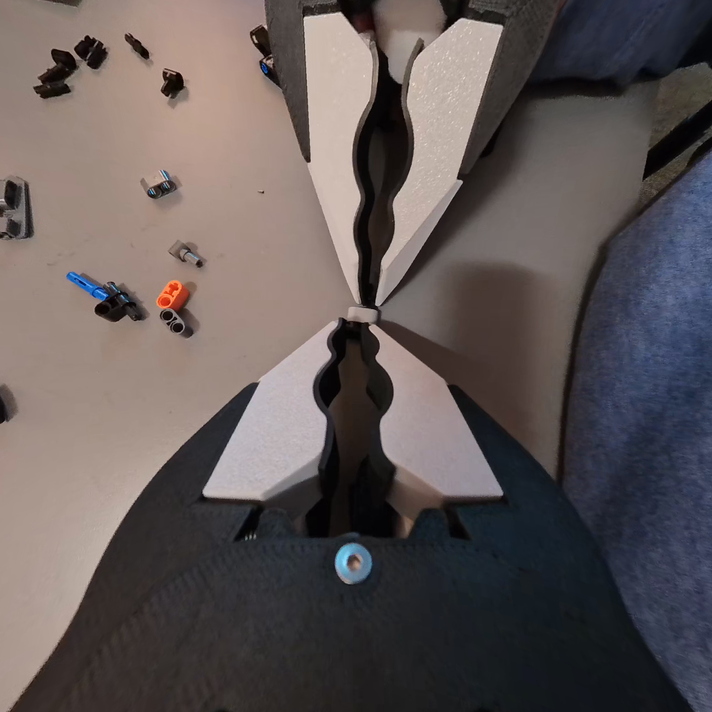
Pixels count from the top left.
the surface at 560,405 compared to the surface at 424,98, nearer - The surface at 424,98
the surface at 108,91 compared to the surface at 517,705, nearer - The surface at 517,705
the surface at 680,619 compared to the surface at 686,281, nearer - The surface at 680,619
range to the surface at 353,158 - 11.5 cm
